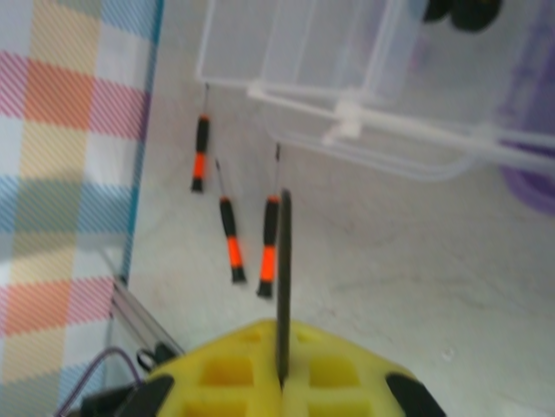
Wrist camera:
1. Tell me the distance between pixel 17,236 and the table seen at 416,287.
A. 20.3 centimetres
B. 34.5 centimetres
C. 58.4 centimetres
C
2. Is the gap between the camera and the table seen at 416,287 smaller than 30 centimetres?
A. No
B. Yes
B
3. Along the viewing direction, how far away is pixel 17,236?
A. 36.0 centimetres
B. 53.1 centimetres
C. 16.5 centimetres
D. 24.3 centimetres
B
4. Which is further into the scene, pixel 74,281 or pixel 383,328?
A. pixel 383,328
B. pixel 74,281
B
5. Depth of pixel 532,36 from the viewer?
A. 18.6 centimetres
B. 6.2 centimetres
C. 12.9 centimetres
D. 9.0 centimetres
A
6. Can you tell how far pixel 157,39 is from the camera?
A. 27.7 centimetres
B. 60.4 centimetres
B
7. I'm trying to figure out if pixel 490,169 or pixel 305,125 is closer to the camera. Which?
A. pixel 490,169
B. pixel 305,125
A
